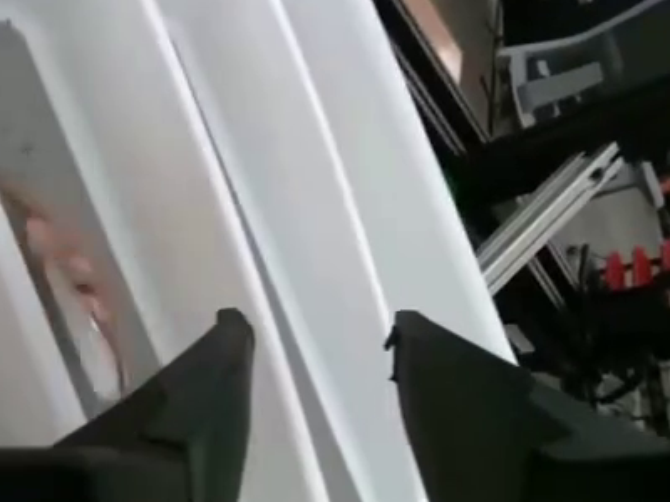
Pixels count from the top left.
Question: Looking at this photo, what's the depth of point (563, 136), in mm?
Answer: approximately 372 mm

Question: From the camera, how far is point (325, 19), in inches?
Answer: approximately 9.0 in

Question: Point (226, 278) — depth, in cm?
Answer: approximately 15.4 cm

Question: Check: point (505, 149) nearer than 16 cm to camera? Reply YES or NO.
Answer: NO

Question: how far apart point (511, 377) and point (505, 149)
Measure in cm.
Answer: approximately 33.8 cm

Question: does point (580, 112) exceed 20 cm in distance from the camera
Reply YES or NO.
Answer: YES

